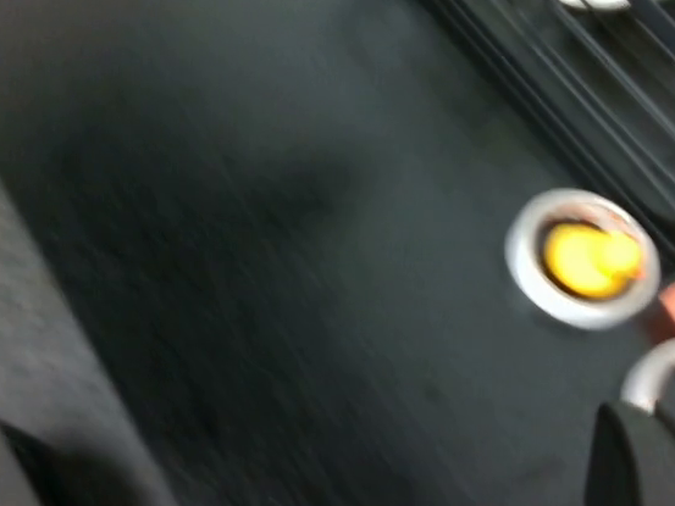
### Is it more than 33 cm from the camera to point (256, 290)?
Yes

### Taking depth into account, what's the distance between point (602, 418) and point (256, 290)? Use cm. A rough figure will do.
Approximately 35 cm

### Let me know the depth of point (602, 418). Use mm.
Approximately 112 mm

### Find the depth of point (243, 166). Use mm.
Approximately 497 mm

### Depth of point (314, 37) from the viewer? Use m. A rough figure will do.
Approximately 0.56 m

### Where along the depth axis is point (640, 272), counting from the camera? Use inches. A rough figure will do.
Approximately 19 in

